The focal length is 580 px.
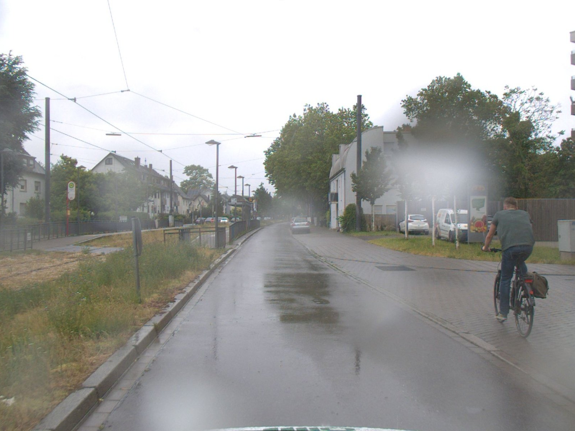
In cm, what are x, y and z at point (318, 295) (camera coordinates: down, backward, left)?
(147, -1113, -58)

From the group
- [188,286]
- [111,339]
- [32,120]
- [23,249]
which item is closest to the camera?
[111,339]

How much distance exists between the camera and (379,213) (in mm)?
49867

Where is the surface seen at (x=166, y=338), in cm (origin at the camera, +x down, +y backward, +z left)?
(147, -728, 151)

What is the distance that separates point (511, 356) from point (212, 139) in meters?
20.4

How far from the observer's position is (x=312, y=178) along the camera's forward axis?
7434 cm

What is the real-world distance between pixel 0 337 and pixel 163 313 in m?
2.37

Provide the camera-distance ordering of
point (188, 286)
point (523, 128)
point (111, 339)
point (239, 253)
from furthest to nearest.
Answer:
1. point (523, 128)
2. point (239, 253)
3. point (188, 286)
4. point (111, 339)

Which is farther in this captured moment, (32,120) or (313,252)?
(32,120)

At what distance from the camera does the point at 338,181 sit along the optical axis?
6338cm

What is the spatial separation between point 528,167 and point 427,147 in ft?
75.8

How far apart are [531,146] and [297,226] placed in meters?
21.3

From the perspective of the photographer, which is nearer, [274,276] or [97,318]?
[97,318]

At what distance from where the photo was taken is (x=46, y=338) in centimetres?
615

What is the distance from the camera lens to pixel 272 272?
16.0 meters

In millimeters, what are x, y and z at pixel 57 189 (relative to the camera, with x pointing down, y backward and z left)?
(-3268, -76998, 30683)

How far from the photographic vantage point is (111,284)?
1103 cm

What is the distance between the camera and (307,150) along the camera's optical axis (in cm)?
7708

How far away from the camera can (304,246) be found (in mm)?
30426

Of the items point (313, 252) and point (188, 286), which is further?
point (313, 252)

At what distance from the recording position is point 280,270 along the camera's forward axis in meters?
16.2

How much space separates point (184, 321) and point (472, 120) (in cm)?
7801

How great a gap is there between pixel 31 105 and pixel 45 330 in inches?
1521
